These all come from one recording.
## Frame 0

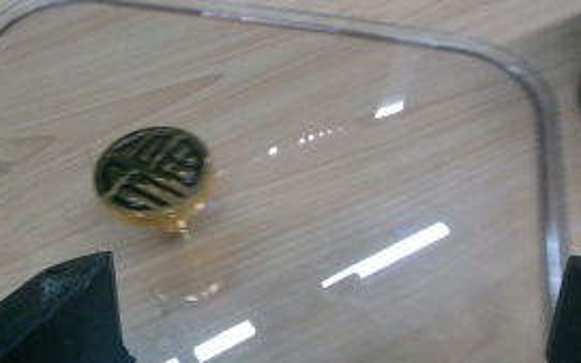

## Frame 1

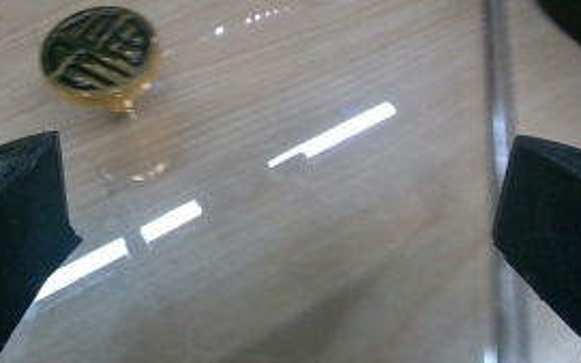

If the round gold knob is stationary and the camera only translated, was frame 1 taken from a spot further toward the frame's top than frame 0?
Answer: no
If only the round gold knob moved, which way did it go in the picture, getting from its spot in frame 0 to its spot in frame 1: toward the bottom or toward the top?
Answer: toward the top
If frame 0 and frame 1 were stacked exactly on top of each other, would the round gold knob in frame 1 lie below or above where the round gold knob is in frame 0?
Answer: above
